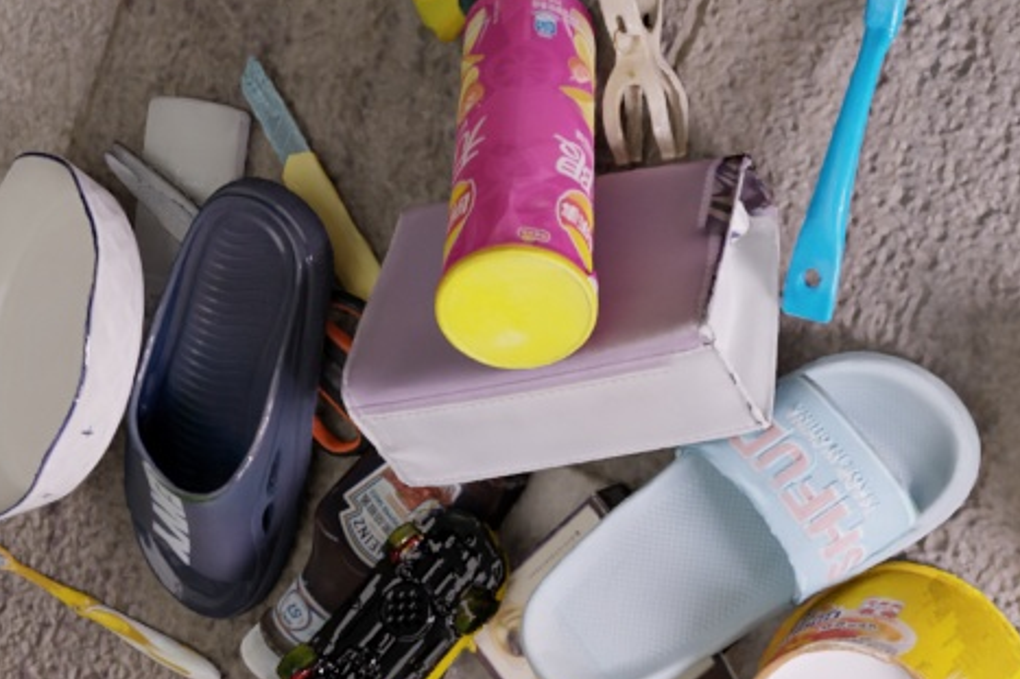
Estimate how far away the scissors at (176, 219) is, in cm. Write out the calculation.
Opposite edges: (118, 143), (355, 451)
Actual span parallel to the image plane ≈ 21.3 cm
Span in the image = √((355 − 118)² + (451 − 143)²) = 389 px
Focal length ≈ 2000 px
Depth = focal length × actual span / span in the image = 2000 × 21.3 / 389 = 109.5 cm
